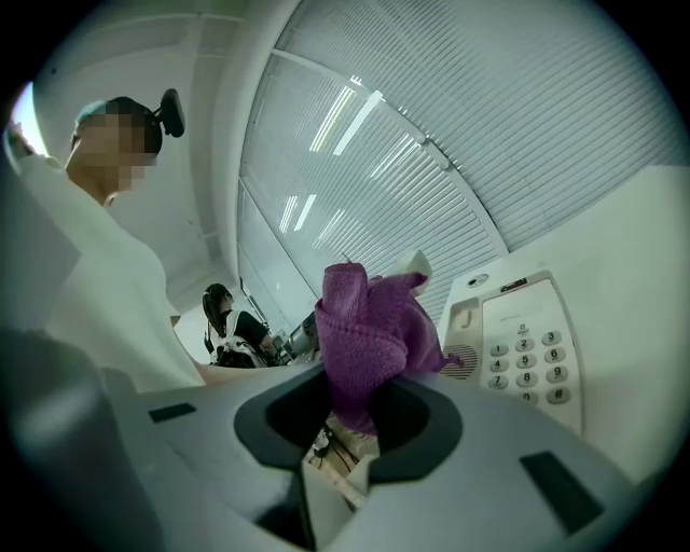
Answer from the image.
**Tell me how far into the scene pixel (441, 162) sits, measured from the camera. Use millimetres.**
about 391 millimetres

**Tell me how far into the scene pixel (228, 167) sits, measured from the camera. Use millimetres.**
about 1446 millimetres

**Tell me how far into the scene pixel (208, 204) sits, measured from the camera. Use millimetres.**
about 2515 millimetres

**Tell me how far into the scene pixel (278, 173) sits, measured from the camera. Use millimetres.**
about 954 millimetres

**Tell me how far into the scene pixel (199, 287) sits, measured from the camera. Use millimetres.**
about 3600 millimetres

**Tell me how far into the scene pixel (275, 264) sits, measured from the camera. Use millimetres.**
about 1584 millimetres

